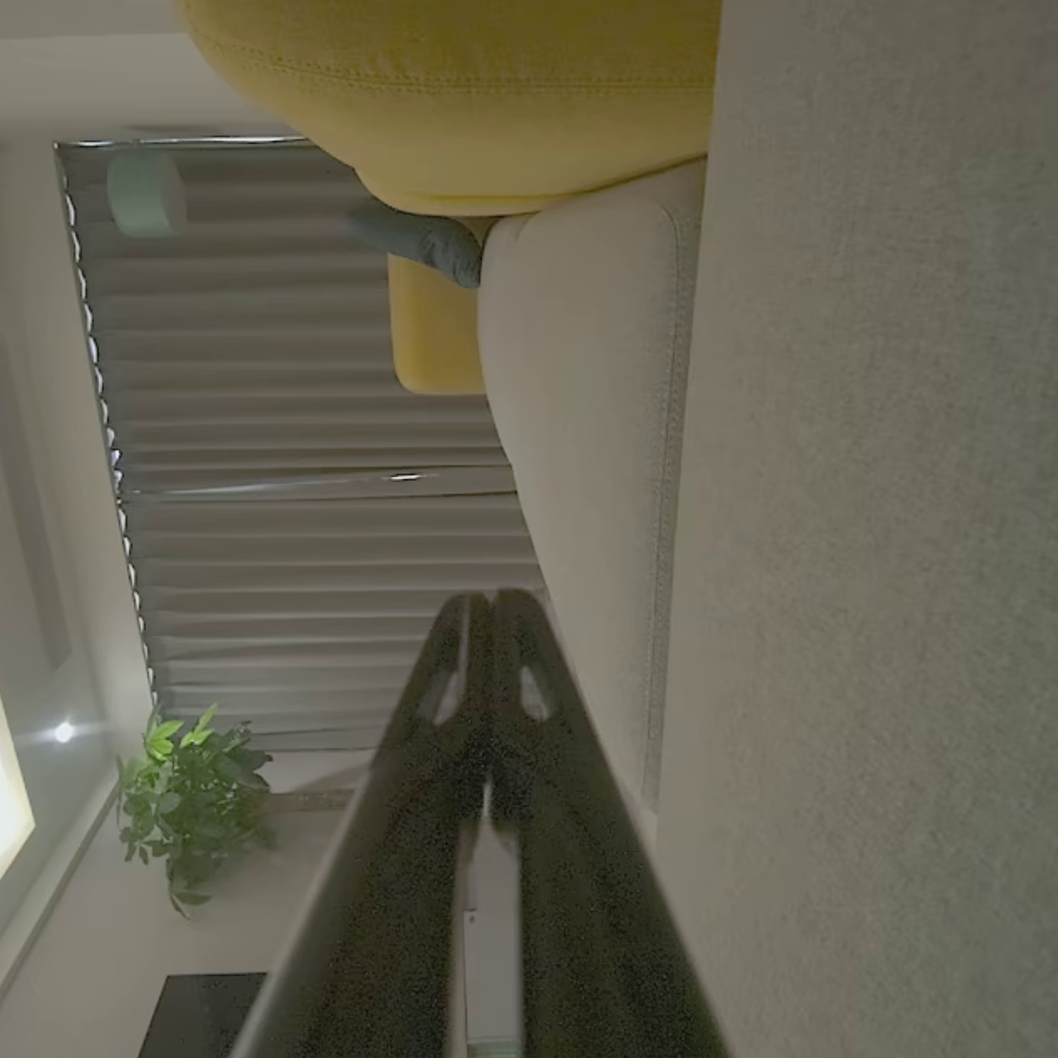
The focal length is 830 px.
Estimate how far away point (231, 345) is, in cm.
380.1
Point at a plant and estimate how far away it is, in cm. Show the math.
Position in the image: (191, 802)
Edges: (126, 857), (249, 746)
Size in pixels = sqrt((249 - 126)**2 + (857 - 746)**2) = 166 px
True size ~ 72.0 cm
Distance = focal length * true size / size in pixels = 830 * 72.0 / 166 = 360.0 cm
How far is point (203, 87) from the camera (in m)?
2.28
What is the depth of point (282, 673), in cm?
440.3
